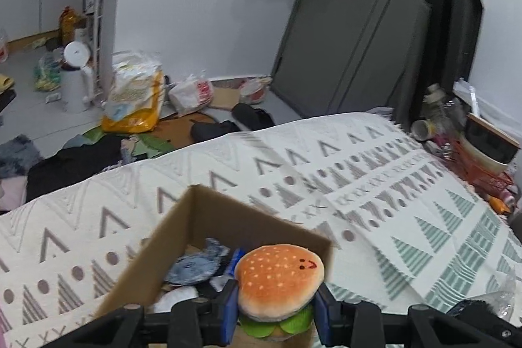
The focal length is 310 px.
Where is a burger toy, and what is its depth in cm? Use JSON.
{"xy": [279, 278], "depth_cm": 12.9}
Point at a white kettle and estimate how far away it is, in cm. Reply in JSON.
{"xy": [77, 77], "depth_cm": 98.6}
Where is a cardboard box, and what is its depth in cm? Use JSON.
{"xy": [204, 212], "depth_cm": 31.7}
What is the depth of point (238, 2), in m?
1.163
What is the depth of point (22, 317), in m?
0.228
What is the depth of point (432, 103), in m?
0.765
